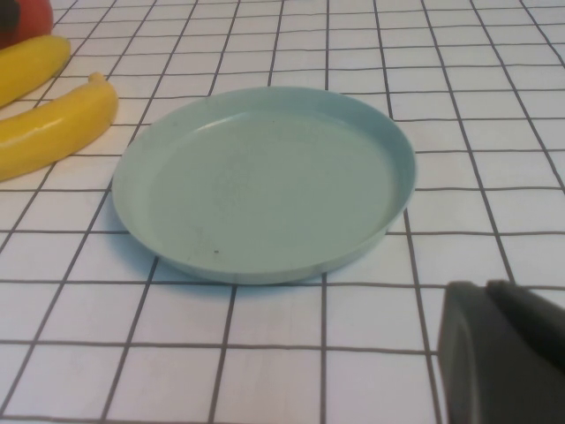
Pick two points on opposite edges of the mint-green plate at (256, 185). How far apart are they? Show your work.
Actual size: about 19.4 cm
Opposite edges: (113, 185), (413, 185)
Size in the image = 413 - 113 = 300 px
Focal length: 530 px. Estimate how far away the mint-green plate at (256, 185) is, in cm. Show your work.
Distance = focal length * actual size / size in the image = 530 * 19.4 / 300 = 34.3 cm
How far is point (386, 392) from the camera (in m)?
0.252
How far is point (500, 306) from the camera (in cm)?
10.3
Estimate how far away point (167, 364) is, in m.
0.273
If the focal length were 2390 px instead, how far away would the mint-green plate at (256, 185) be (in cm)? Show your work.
Distance = focal length * actual size / size in the image = 2390 * 19.4 / 300 = 154.6 cm
